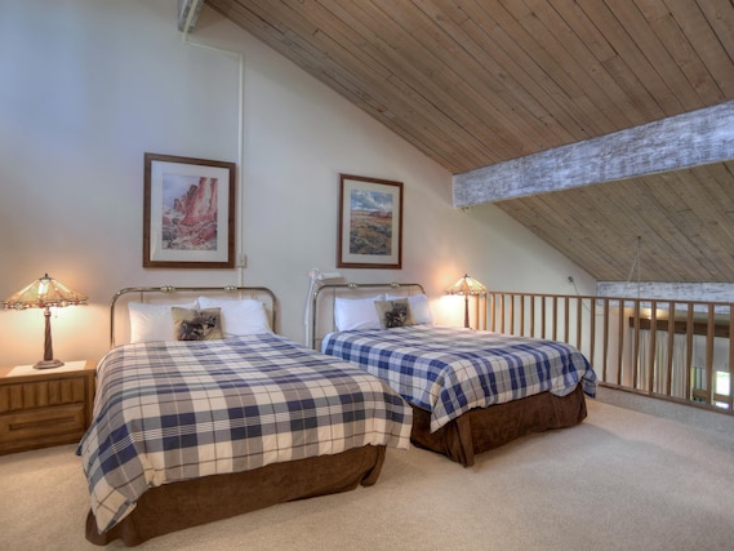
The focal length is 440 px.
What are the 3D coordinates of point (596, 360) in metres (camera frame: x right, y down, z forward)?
(3.91, 1.45, 7.58)

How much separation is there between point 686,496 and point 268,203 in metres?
3.80

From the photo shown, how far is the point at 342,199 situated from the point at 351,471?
117 inches

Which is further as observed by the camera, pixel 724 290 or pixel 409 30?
pixel 724 290

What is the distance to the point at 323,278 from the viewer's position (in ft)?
14.7

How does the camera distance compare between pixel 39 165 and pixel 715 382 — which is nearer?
pixel 39 165

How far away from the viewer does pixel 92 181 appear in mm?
3485

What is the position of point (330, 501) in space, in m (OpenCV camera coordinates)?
(-0.20, 1.22, 2.36)

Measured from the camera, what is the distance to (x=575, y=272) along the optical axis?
6797mm

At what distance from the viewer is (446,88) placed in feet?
13.0

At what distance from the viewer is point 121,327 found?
3618 mm

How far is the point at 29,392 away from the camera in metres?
2.88

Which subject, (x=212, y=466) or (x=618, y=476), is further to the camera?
(x=618, y=476)

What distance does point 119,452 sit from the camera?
5.93ft

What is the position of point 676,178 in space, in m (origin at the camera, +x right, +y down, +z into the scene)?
(2.91, -0.91, 4.21)

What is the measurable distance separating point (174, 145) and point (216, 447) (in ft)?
9.36

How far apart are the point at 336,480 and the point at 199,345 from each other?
154 centimetres

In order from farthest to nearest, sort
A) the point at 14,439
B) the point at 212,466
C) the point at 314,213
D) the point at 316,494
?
the point at 314,213, the point at 14,439, the point at 316,494, the point at 212,466

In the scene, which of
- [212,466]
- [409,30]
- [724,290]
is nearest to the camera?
[212,466]

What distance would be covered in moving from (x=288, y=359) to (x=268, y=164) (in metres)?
2.23

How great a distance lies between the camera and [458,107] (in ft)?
13.7

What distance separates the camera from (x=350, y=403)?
234 centimetres

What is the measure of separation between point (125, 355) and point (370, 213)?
2.89m
